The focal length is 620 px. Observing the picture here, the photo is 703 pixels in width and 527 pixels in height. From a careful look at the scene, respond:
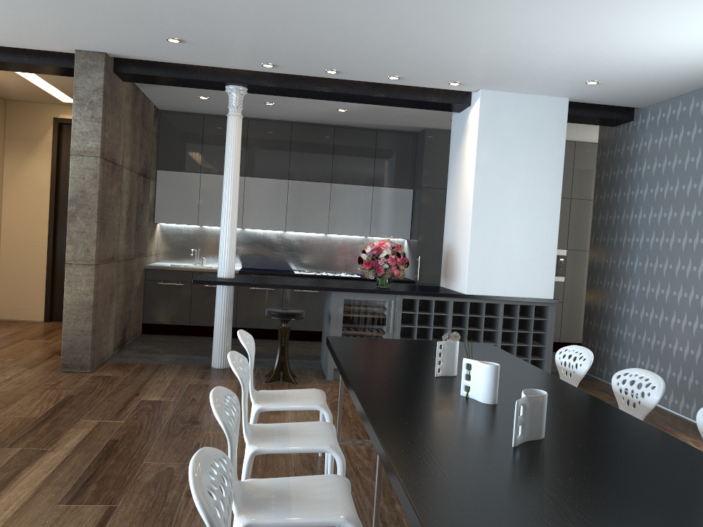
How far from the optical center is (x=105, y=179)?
6.03 metres

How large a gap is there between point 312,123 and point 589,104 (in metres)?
3.71

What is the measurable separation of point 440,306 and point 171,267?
3645 millimetres

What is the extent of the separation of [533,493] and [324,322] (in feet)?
16.9

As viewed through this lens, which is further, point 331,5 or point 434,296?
point 434,296

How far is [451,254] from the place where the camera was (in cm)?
691

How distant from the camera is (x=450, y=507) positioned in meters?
1.65

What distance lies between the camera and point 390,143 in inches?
348

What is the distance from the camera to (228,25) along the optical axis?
15.7ft

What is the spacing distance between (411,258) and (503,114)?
3.04m

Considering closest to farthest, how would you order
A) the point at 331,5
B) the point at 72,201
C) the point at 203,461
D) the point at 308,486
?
the point at 203,461
the point at 308,486
the point at 331,5
the point at 72,201

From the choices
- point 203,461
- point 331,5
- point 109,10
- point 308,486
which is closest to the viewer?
point 203,461

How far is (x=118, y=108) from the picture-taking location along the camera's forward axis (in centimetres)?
635

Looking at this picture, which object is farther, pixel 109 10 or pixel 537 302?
pixel 537 302

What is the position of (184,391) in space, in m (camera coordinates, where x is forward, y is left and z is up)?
(5.45, 1.46, -1.12)

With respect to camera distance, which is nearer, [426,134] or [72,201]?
[72,201]

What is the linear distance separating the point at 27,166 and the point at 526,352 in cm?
693

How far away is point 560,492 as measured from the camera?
1.81 metres

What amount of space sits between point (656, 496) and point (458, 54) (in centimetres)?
410

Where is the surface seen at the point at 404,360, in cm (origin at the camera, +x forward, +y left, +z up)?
(366, -31, -57)

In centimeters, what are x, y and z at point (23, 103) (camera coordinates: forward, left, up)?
(845, 444, 217)

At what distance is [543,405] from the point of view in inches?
90.5

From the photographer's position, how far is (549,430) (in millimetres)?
2428
